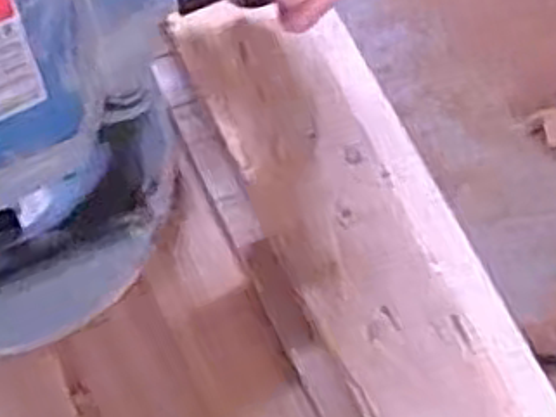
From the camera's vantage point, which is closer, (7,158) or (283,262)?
(7,158)

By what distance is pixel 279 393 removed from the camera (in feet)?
1.374

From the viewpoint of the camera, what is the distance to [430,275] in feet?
1.385

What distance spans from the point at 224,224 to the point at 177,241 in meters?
0.020

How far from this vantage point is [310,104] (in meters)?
0.447

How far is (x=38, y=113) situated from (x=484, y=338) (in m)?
0.192

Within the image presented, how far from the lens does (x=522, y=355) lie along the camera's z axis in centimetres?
42.2

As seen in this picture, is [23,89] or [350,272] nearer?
[23,89]

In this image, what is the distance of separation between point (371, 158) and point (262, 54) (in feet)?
0.208

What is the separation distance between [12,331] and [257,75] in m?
0.143

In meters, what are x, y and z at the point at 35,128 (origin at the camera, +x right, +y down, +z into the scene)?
(-0.075, -0.025, 0.336)

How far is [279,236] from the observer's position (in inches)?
16.82

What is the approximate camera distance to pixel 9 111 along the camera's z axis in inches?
12.55

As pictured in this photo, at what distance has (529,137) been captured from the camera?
97.1 cm

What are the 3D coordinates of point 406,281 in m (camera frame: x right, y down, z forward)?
(0.050, 0.028, 0.419)

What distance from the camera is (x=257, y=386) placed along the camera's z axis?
0.420 metres

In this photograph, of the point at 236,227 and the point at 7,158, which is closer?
the point at 7,158

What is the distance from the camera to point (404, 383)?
0.403m

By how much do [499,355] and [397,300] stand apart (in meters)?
0.044

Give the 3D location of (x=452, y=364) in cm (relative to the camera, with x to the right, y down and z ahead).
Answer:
(6.6, 5.9, 40.9)

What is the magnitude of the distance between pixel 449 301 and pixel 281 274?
67 mm
